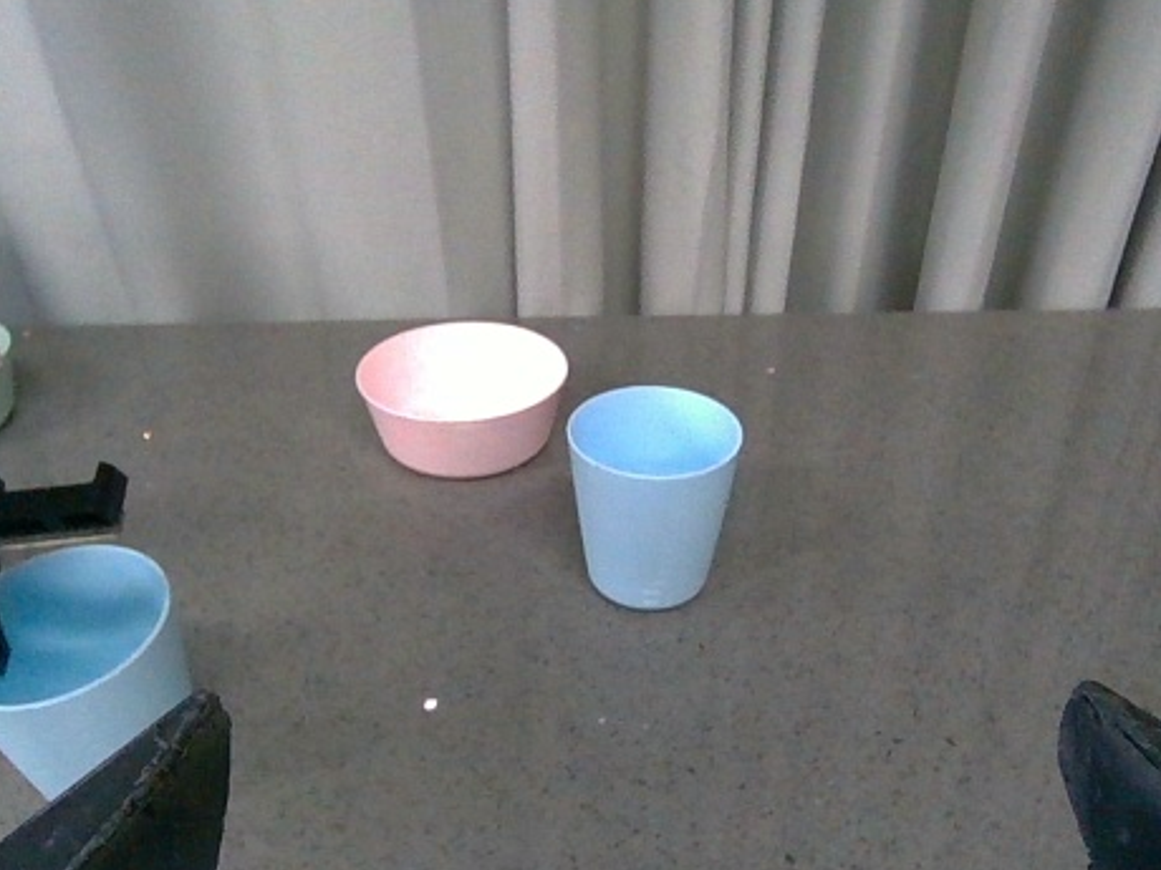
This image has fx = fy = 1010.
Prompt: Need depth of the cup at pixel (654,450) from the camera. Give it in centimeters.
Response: 48.4 cm

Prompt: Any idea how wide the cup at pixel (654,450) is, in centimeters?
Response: 6.6 cm

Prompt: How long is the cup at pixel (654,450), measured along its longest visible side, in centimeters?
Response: 10.5 cm

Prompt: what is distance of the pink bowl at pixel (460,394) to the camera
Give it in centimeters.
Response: 63.0 cm

